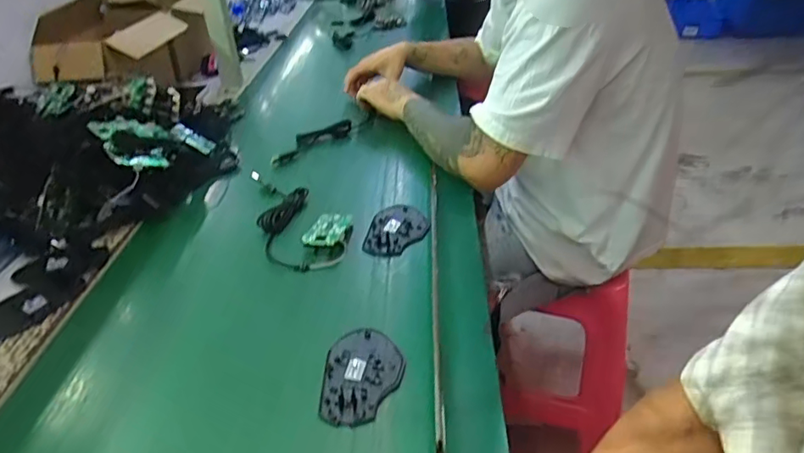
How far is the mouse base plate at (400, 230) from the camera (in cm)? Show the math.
Opposite edges: (367, 230), (429, 230)
Real size: about 7.9 cm
Size in the image = 429 - 367 = 62 px
Focal length: about 550 px
Depth = focal length * real size / size in the image = 550 * 7.9 / 62 = 70.1 cm
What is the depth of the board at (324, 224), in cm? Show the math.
Opposite edges: (257, 221), (352, 221)
Real size: about 12.9 cm
Size in the image = 352 - 257 = 95 px
Depth = focal length * real size / size in the image = 550 * 12.9 / 95 = 74.7 cm
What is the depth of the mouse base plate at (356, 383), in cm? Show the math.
Opposite edges: (362, 327), (361, 425)
Real size: about 8.9 cm
Size in the image = sqrt((362 - 361)^2 + (425 - 327)^2) = 98 px
Depth = focal length * real size / size in the image = 550 * 8.9 / 98 = 49.9 cm
